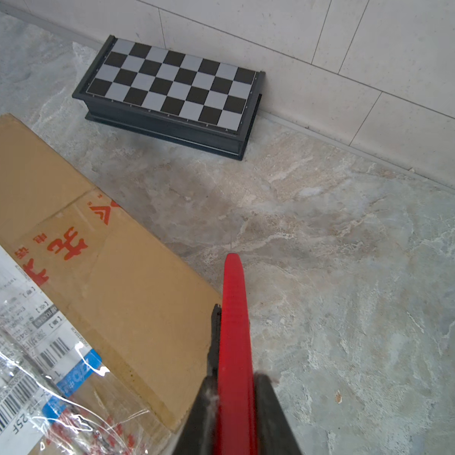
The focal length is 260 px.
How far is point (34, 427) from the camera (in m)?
0.15
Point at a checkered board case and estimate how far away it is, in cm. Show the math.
Pixel: (184, 98)
Edge pixels: (86, 73), (254, 116)
Apparent size = √((254 − 86)² + (116 − 73)²) = 173 px
Actual size ≈ 25.0 cm
Depth = focal length × actual size / apparent size = 260 × 25.0 / 173 = 37.6 cm
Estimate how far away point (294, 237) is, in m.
0.34
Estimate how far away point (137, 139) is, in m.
0.38
